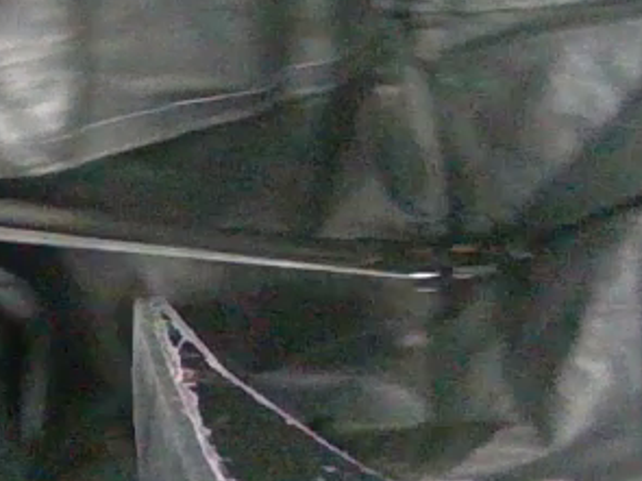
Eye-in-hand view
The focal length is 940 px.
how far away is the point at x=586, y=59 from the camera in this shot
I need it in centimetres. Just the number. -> 18.1
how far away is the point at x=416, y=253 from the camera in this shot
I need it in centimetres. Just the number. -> 19.2
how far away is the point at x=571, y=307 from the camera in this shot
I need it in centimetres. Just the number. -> 19.1
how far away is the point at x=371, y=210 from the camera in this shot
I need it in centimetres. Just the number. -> 18.9
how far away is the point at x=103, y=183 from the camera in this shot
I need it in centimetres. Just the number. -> 14.5
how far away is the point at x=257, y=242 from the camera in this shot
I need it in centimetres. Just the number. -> 16.7
